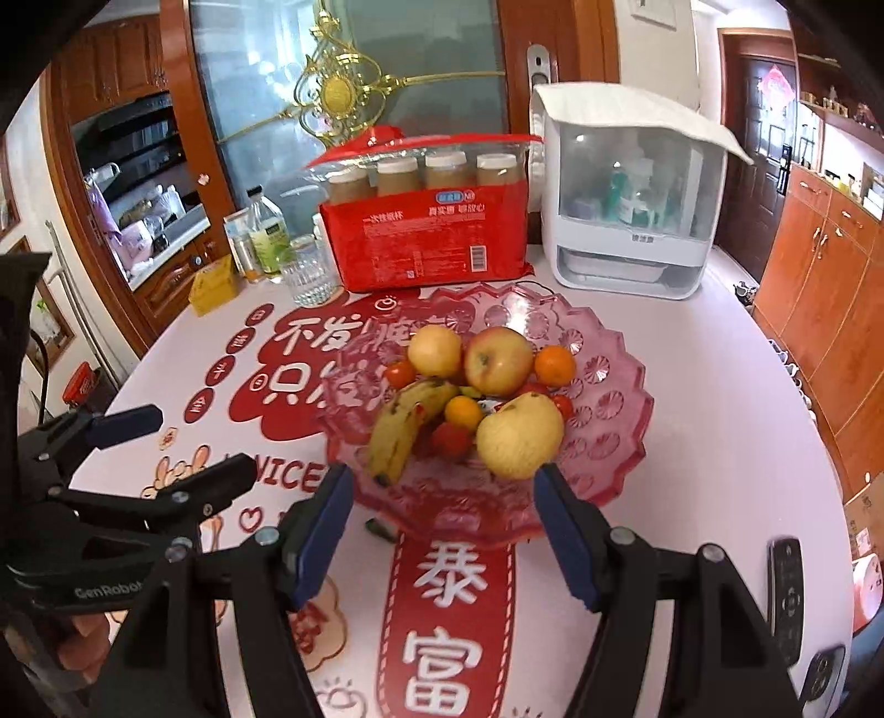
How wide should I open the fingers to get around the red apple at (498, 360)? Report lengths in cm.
around 6.3cm
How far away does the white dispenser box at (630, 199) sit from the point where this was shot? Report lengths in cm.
around 34.6cm
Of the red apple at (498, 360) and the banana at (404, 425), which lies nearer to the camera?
the banana
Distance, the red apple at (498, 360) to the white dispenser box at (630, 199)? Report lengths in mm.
around 301mm
